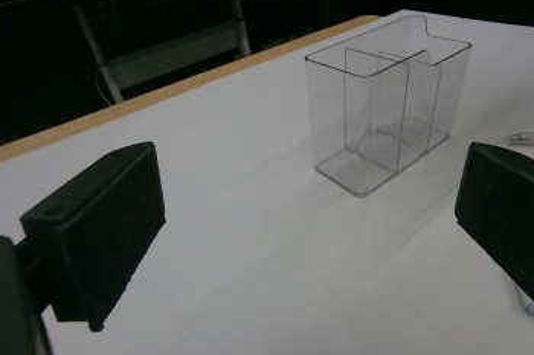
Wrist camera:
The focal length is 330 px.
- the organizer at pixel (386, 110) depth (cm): 22.7
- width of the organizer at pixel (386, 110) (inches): 5.3
